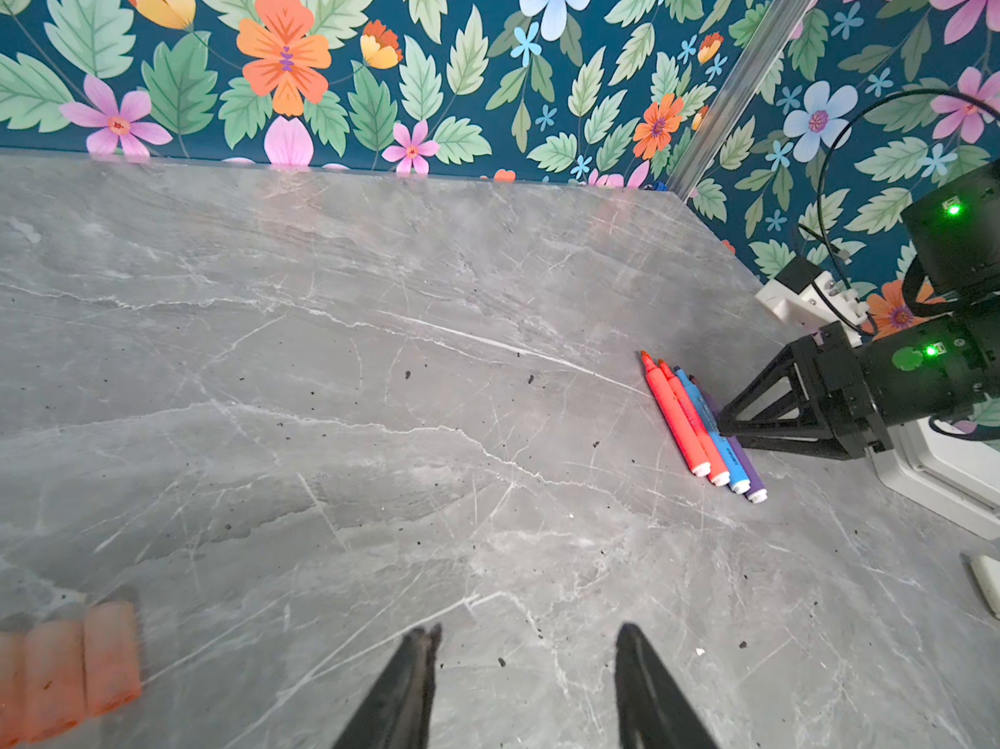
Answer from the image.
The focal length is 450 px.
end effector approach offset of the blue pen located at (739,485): 9 inches
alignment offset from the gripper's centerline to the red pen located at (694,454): right by 5 inches, then down by 5 inches
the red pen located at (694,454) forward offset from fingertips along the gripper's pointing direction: 9 inches
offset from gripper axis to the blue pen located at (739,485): right by 7 inches, then down by 5 inches
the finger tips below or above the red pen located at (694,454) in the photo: below
